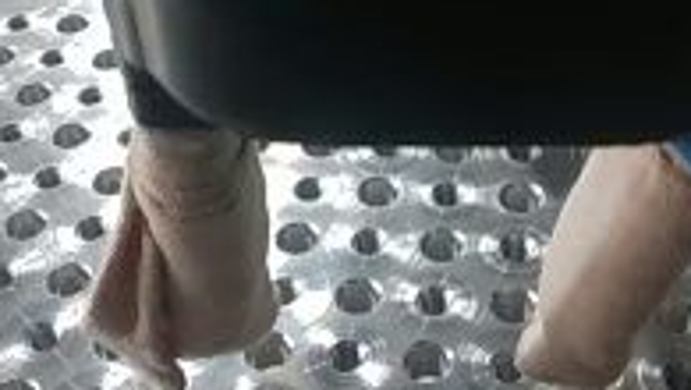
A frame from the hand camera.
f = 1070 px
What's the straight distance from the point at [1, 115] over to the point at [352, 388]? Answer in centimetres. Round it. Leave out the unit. 12
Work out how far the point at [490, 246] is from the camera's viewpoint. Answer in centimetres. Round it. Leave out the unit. 20
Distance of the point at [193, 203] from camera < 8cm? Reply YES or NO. NO.
